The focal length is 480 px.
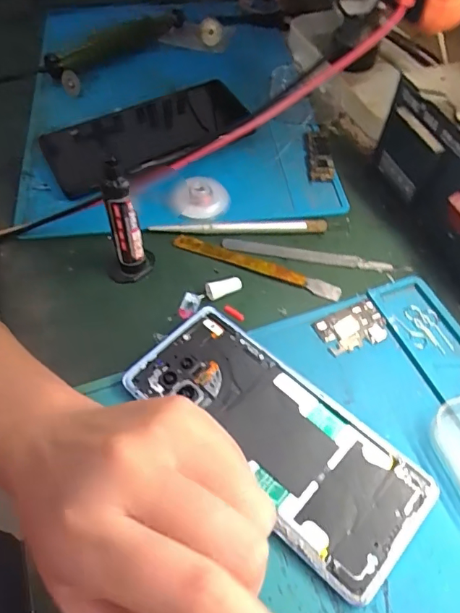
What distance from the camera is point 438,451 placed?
0.835ft

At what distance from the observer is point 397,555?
0.728 feet

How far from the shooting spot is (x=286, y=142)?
39.7cm

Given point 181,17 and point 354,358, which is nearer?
point 354,358

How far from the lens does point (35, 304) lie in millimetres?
311

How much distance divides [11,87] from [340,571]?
1.516 feet

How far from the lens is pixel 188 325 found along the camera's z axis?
0.958ft

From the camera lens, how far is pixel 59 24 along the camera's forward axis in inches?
20.90

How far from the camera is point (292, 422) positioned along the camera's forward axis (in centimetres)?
25.7

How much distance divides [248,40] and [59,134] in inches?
9.24

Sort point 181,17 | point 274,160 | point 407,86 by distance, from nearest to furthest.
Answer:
point 407,86
point 274,160
point 181,17

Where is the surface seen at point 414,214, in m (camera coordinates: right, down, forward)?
(0.126, -0.063, 0.330)

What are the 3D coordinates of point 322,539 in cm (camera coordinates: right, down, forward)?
(4.4, 11.0, 22.4)

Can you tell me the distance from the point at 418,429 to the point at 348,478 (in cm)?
5.3

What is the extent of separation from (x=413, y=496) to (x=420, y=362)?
85mm

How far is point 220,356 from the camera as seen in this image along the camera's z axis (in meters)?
0.28

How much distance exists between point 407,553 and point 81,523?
0.16 meters

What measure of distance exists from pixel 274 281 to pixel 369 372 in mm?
88

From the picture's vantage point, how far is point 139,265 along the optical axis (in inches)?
12.72

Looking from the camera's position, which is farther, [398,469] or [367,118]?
[367,118]

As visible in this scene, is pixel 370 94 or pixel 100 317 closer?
pixel 100 317

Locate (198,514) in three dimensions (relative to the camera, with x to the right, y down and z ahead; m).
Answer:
(-0.010, 0.065, 0.148)

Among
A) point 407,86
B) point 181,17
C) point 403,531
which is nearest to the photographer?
point 403,531
